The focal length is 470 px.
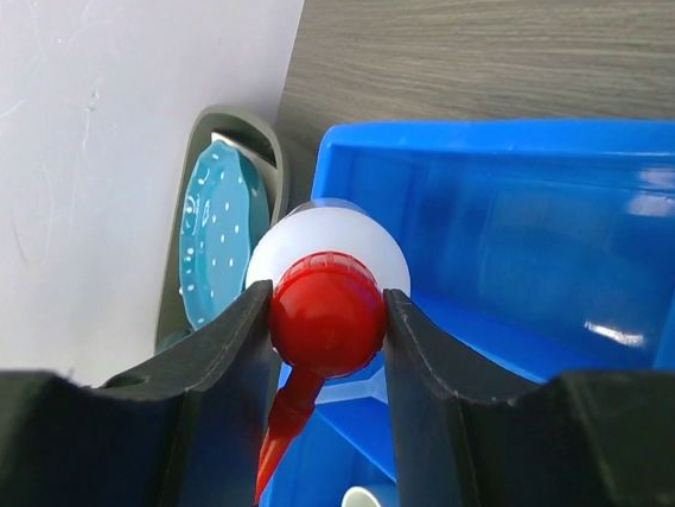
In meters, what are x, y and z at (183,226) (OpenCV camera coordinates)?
(-0.176, -0.031, 0.529)

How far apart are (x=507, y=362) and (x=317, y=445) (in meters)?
0.159

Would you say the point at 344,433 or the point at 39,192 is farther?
the point at 39,192

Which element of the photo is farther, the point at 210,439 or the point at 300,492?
the point at 300,492

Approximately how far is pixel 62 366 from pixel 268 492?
404mm

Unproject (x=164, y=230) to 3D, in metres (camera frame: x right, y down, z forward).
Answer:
(-0.212, -0.028, 0.566)

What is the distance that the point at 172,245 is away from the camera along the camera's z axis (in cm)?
56.9

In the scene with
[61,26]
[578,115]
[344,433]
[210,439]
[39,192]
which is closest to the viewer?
[210,439]

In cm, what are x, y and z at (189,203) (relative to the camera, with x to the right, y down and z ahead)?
(-16.7, -5.6, 52.0)

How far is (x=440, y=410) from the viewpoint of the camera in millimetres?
67

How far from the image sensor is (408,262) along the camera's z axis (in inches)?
12.48

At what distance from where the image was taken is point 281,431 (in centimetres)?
13.2

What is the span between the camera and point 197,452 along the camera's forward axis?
69 mm

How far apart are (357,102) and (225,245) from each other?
191mm

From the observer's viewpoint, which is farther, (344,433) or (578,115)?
(344,433)

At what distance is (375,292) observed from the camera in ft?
0.426

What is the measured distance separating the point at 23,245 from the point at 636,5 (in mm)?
558

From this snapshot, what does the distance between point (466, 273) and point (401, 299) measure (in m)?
0.159

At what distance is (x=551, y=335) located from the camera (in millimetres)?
231

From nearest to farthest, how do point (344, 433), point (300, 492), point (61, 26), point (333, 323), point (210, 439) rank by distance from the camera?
1. point (210, 439)
2. point (333, 323)
3. point (344, 433)
4. point (300, 492)
5. point (61, 26)

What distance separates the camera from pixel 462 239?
28.1 cm

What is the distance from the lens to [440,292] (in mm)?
292

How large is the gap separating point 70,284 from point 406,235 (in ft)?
1.380
